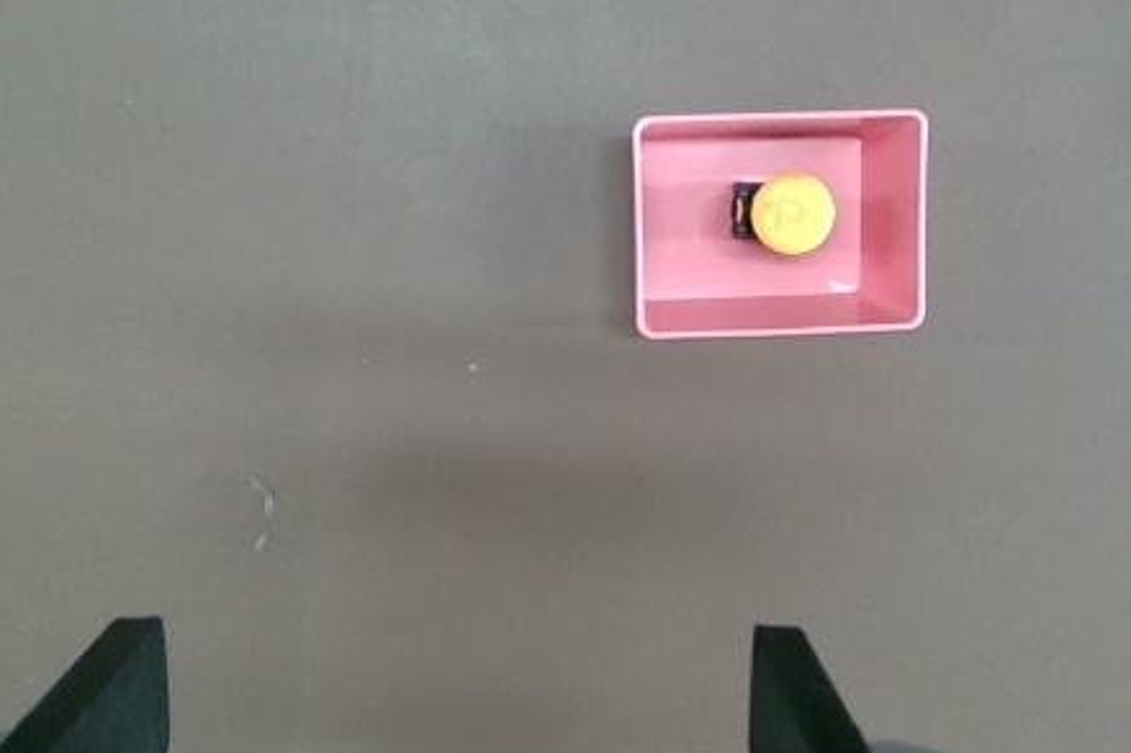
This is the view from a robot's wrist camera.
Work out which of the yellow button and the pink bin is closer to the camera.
The yellow button
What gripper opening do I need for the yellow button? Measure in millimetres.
39 mm
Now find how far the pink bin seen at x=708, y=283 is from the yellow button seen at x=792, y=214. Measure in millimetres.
96 mm
